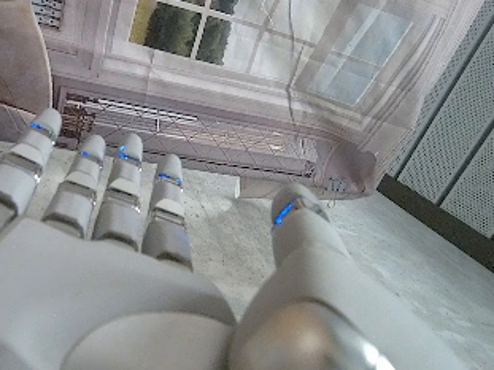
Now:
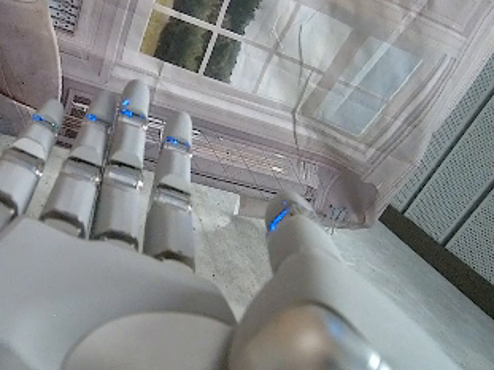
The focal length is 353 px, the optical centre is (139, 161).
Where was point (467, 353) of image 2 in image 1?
[473, 307]
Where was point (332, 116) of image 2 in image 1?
[327, 88]
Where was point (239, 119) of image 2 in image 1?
[234, 101]
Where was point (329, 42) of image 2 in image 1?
[319, 13]
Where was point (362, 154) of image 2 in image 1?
[359, 124]
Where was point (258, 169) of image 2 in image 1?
[256, 149]
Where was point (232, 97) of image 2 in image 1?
[226, 79]
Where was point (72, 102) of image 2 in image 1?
[64, 100]
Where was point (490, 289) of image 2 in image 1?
[486, 243]
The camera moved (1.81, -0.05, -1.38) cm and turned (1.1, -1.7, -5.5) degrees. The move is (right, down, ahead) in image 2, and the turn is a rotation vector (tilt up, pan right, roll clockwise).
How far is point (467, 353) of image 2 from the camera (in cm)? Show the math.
Same point in image 1: (473, 307)
Lens distortion: small, but non-square pixels can throw off triangulation
Depth ≈ 85.1 cm
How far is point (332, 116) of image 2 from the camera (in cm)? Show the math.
Same point in image 1: (327, 88)
Lens distortion: small, but non-square pixels can throw off triangulation
Depth ≈ 72.4 cm
